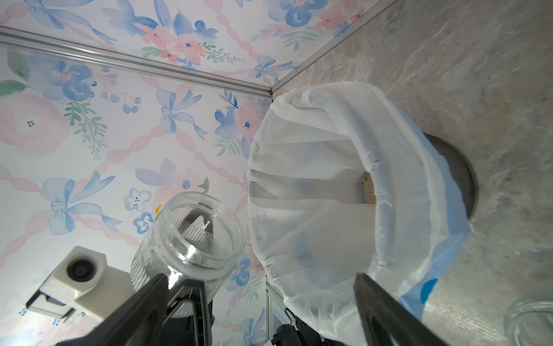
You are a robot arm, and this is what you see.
Checking alignment with the jar located at 198,222: does the arm go left or right?
Left.

